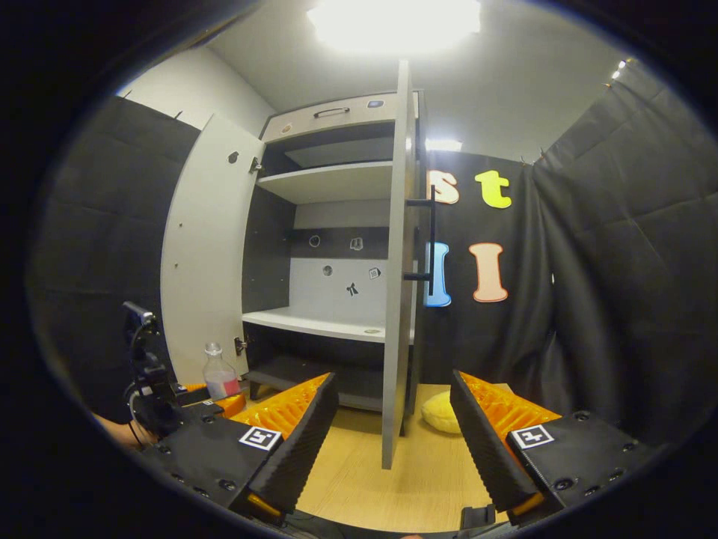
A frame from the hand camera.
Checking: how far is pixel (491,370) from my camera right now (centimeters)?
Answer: 93.1 cm.
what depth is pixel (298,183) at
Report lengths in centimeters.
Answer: 70.1 cm.
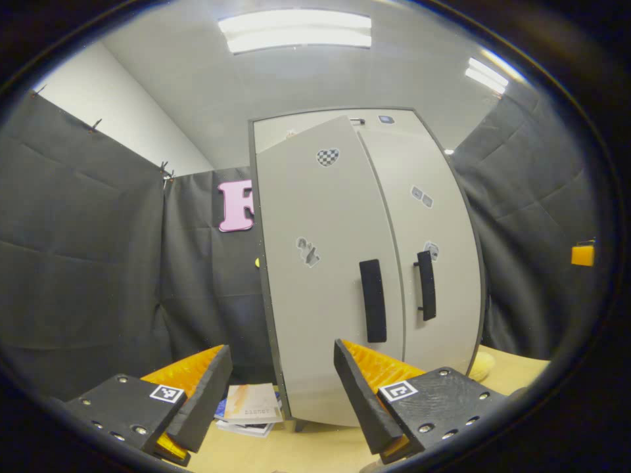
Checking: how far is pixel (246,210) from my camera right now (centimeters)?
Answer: 104.3 cm.
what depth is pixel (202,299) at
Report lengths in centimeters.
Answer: 84.7 cm.
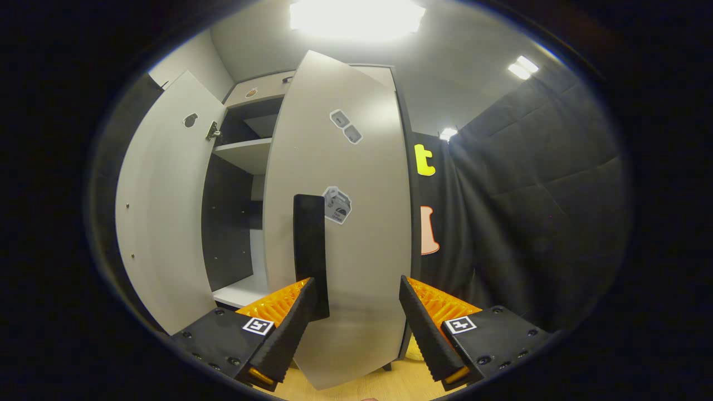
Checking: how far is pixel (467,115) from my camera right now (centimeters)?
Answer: 127.9 cm.
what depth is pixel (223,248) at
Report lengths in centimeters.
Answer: 42.6 cm.
